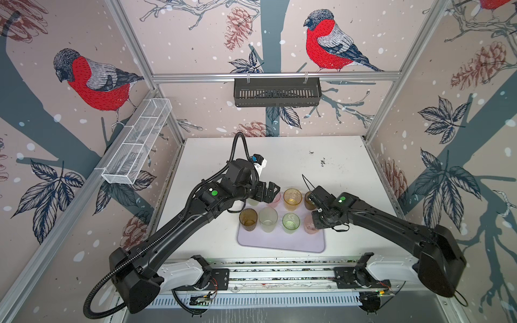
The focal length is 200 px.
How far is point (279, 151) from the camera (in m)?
1.154
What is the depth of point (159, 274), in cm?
47.7
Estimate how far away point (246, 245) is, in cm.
82.4
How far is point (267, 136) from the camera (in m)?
1.251
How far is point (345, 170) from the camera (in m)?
1.076
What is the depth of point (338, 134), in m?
1.253
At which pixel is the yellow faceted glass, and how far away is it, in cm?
(291, 198), 94.1 cm
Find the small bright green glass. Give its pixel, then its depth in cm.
(291, 221), 87.4 cm
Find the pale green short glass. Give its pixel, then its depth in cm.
(252, 202), 93.9 cm
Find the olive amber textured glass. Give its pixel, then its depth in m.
(248, 218), 0.854 m
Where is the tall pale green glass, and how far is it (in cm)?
(268, 216), 81.6 cm
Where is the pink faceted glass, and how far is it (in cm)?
(278, 197), 88.0 cm
